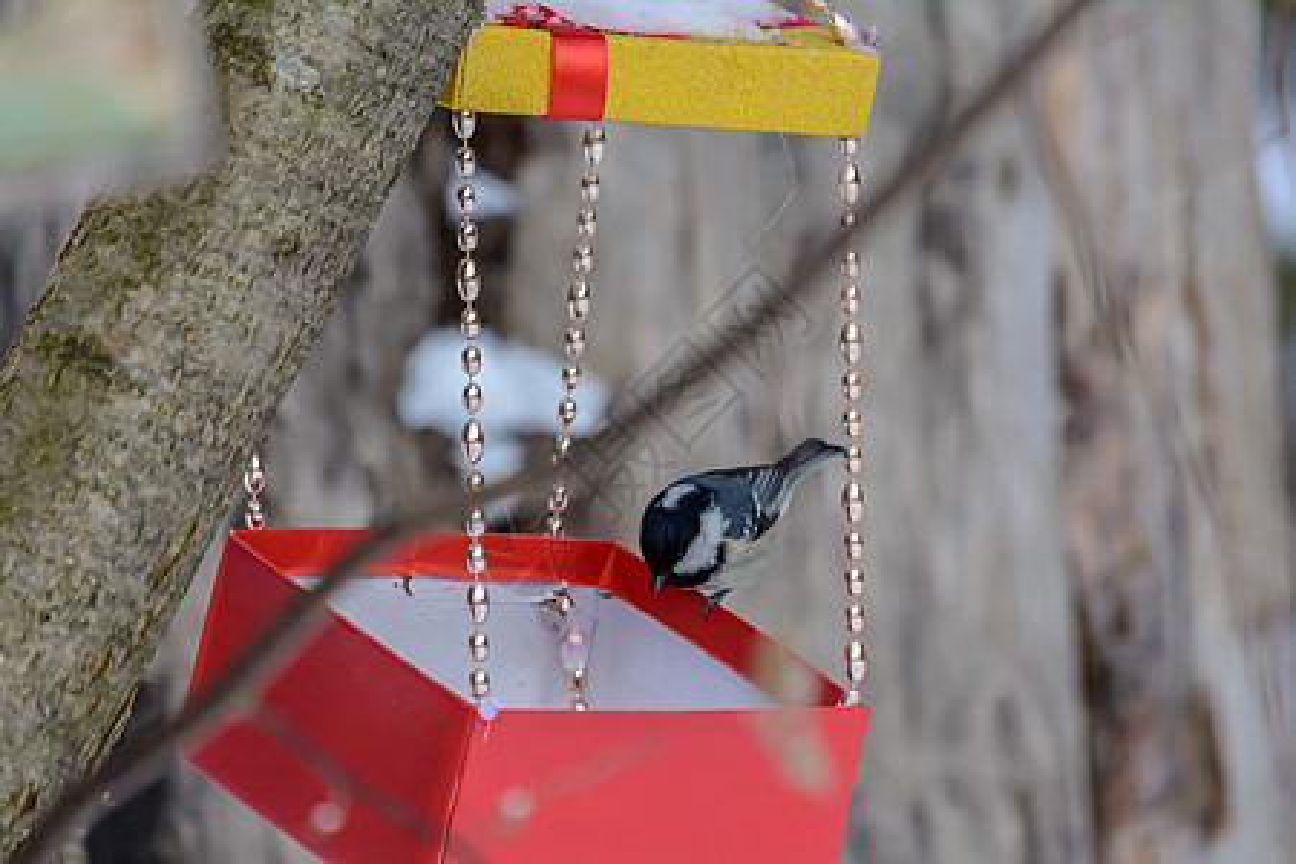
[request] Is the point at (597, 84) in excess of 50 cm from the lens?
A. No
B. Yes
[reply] B. Yes
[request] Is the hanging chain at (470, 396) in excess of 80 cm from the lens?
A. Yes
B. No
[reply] A. Yes
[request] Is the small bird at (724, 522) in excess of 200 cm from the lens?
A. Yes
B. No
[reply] B. No
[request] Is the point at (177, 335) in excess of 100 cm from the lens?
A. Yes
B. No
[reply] B. No
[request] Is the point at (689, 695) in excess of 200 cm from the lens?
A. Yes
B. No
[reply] B. No
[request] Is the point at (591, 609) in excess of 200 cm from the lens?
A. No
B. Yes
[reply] A. No
